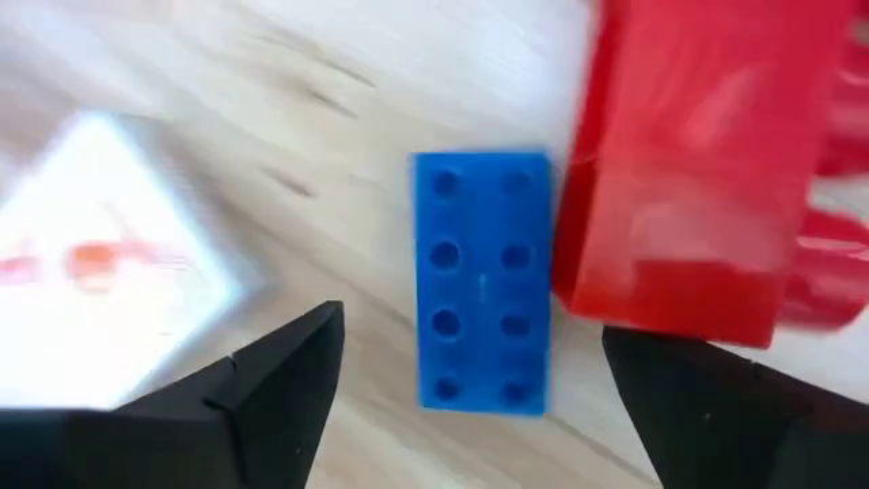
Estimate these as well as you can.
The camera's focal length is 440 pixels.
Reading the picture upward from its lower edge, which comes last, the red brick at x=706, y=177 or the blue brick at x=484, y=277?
The red brick
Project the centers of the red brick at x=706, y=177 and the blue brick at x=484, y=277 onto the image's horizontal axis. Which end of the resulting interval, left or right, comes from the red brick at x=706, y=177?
Right
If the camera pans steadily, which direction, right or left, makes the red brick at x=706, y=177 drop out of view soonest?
Left
